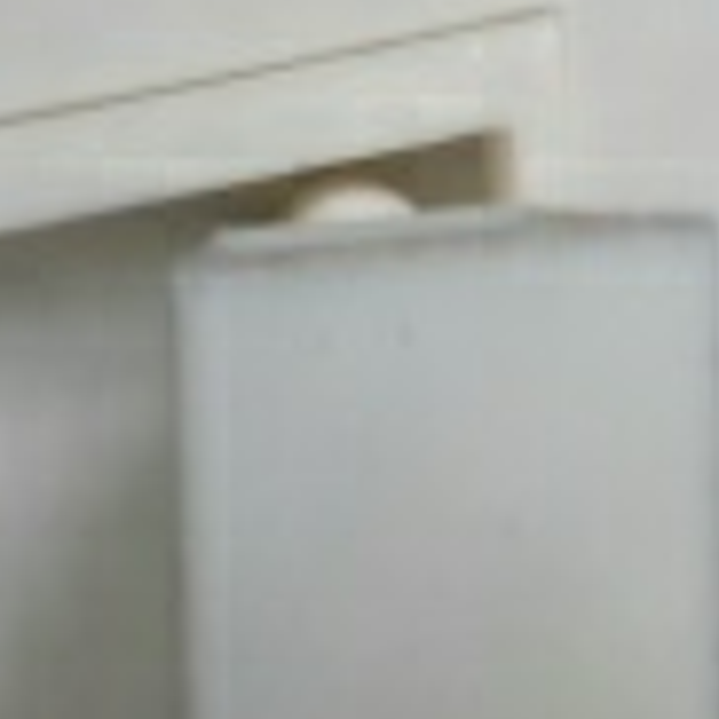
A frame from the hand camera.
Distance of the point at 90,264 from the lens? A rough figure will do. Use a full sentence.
In this image, the depth of the point at 90,264 is roughly 6 in.
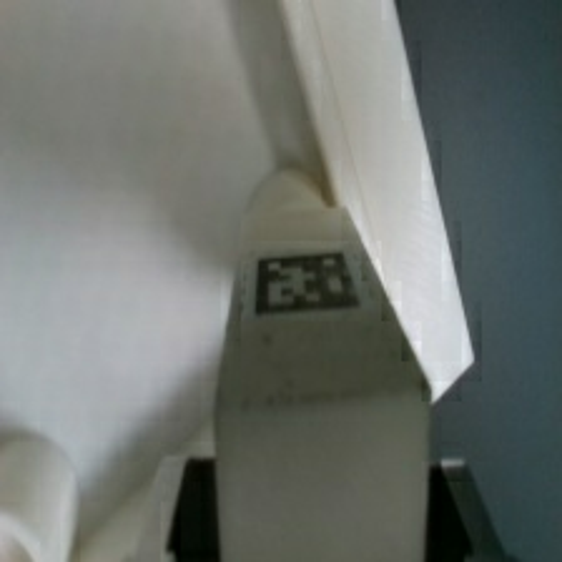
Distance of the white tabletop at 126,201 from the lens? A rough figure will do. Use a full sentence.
In this image, the depth of the white tabletop at 126,201 is roughly 5 in.
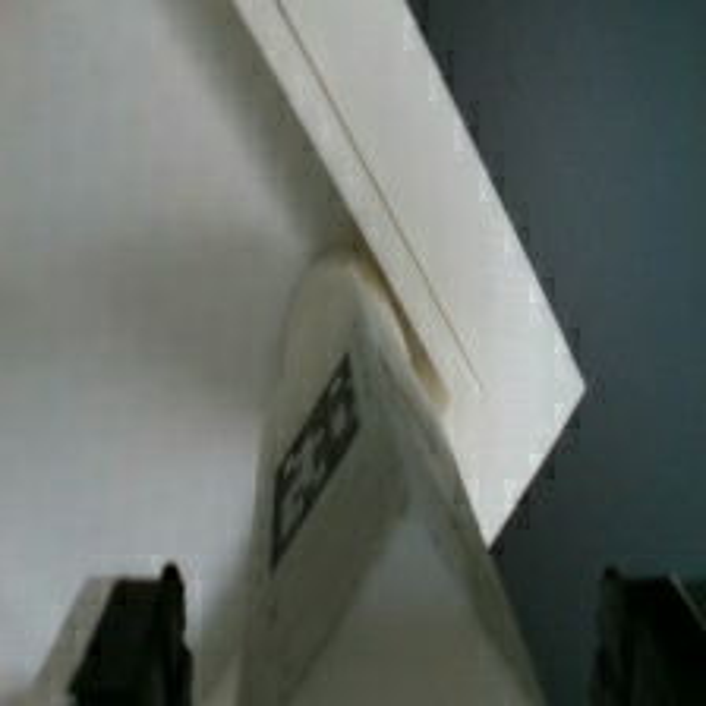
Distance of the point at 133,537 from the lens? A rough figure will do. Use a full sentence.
In this image, the depth of the point at 133,537 is roughly 6 in.
